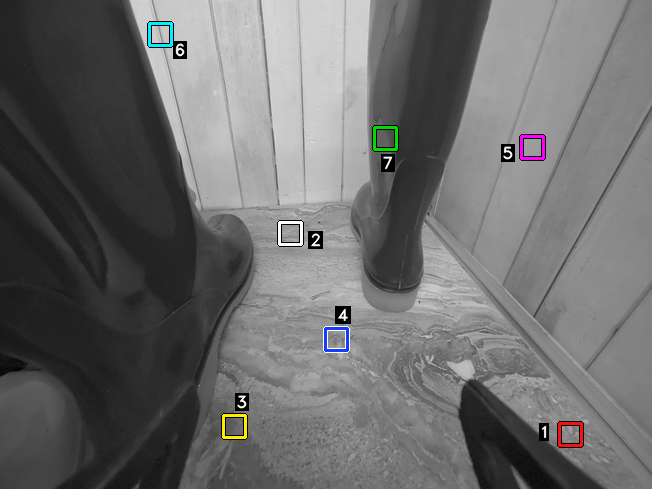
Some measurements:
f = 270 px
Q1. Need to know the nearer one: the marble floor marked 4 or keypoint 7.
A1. keypoint 7

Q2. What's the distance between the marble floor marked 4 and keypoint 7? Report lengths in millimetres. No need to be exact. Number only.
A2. 169

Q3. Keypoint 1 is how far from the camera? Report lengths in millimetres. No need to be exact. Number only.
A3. 188

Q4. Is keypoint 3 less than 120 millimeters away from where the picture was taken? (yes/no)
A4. No.

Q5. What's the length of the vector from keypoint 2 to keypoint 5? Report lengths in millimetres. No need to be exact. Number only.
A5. 324

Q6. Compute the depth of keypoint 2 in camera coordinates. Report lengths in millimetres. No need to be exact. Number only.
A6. 403

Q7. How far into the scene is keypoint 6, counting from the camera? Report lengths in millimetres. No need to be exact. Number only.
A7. 379

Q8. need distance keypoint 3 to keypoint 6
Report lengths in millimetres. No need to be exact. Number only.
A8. 462

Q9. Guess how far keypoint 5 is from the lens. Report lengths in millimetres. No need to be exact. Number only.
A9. 320

